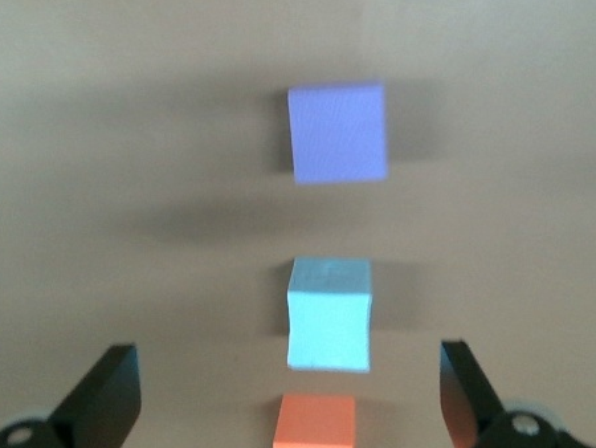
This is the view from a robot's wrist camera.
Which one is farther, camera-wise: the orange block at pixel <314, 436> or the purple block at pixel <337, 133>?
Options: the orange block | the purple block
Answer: the orange block
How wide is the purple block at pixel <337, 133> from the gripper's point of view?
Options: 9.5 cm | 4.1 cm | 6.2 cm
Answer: 6.2 cm
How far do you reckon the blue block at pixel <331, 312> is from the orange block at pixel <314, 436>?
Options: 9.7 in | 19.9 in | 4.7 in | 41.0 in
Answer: 4.7 in
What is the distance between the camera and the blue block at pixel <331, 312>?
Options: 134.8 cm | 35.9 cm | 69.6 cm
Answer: 35.9 cm
